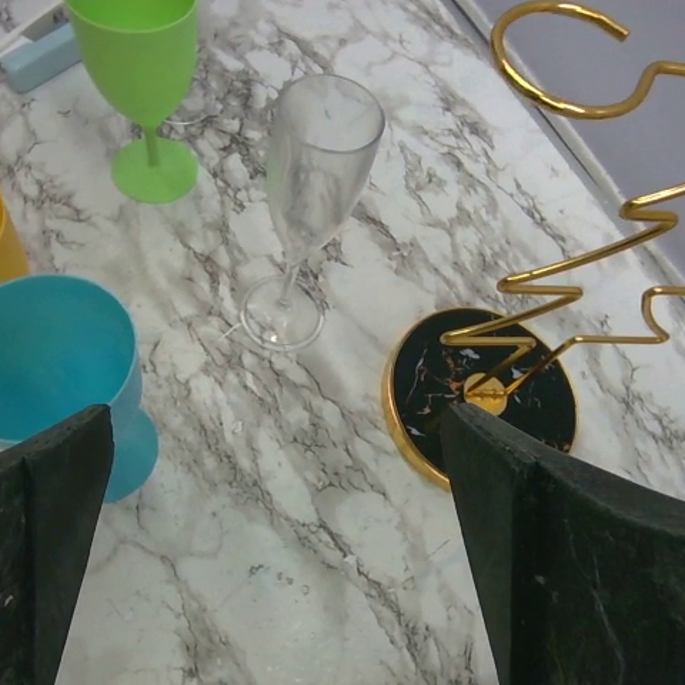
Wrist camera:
Is the gap between the fingertips and the green plastic goblet seen at (137, 43) smaller than 700 millimeters? (Y/N)
Answer: Y
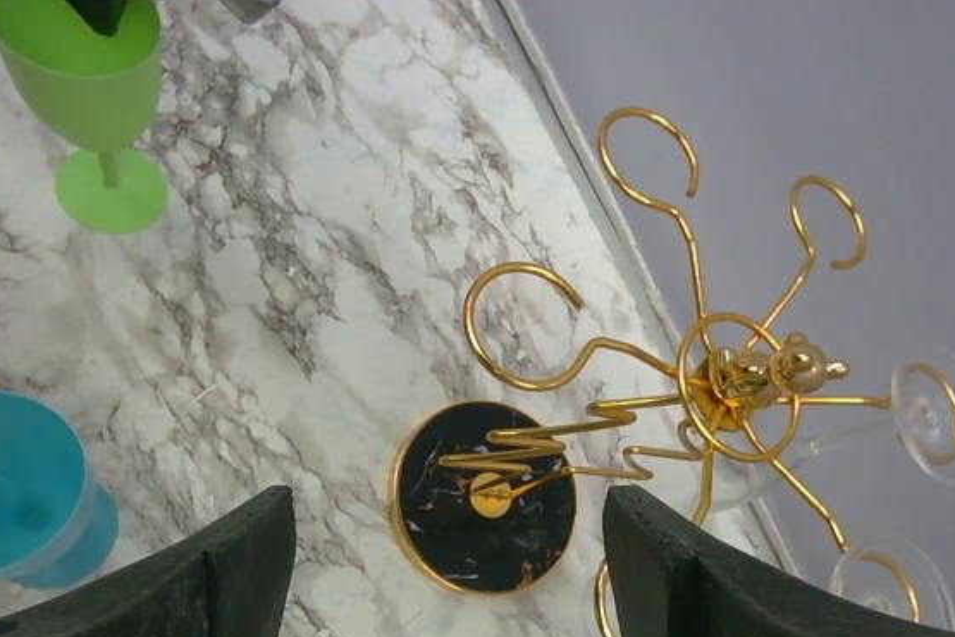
Is the gap between the fingertips and the green plastic goblet seen at (90, 83) smaller than 200 millimeters? (Y/N)
Answer: N
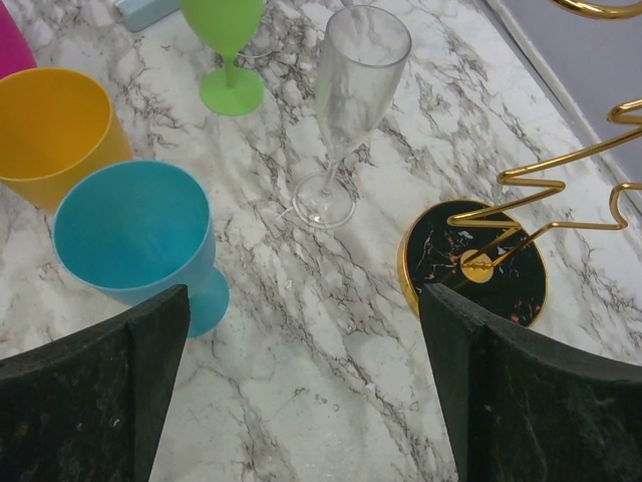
Is the gap between the fingertips and the green plastic goblet seen at (226, 24) smaller than 600 millimeters? (Y/N)
Answer: Y
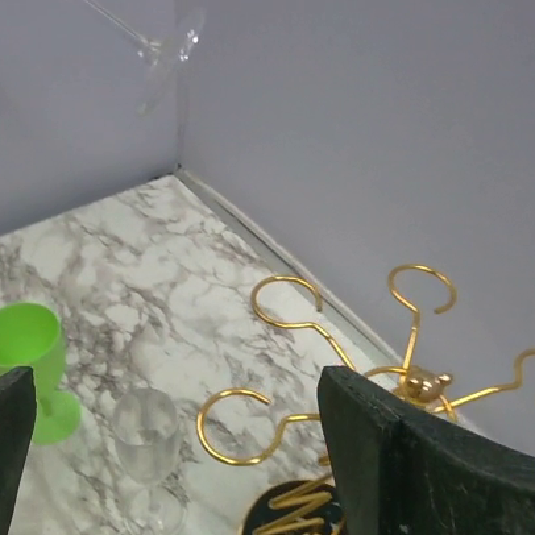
Is the gap between the fingertips and the green plastic goblet seen at (21, 334) smaller than 700 millimeters? (Y/N)
Answer: Y
